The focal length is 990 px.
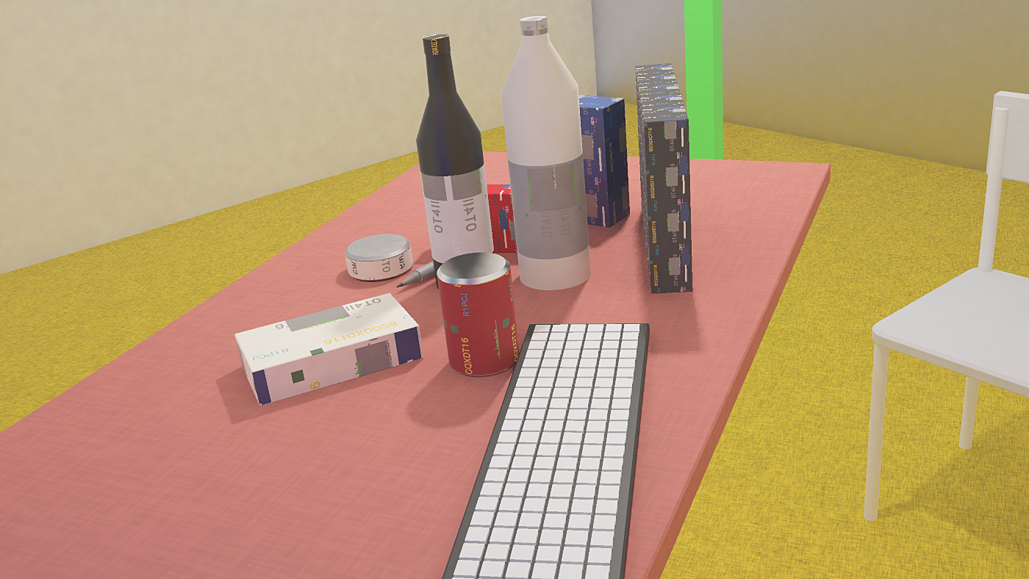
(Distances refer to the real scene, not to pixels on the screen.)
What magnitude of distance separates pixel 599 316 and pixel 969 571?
1.303 m

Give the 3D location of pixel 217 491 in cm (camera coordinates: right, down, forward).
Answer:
(-26.0, 17.6, 86.4)

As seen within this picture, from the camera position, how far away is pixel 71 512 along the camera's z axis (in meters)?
0.856

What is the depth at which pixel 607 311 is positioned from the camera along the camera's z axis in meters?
1.115

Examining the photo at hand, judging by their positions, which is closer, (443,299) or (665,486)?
(665,486)

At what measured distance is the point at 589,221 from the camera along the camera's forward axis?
1.364m

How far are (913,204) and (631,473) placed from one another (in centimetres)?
334.0

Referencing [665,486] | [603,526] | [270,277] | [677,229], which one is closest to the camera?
[603,526]

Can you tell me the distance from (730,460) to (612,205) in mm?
1235

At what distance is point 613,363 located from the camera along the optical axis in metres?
0.970

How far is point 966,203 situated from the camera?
3.749m

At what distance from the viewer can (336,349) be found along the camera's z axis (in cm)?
100.7

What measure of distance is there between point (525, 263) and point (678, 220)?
193 mm

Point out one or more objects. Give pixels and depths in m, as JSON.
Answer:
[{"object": "box", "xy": [328, 347], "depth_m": 1.009}, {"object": "can", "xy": [378, 258], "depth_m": 1.239}]

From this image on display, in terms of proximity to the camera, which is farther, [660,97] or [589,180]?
[589,180]

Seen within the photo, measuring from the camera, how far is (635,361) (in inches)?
38.34

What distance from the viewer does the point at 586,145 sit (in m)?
1.317

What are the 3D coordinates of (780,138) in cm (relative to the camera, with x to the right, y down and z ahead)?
(127.2, -72.1, 471.7)
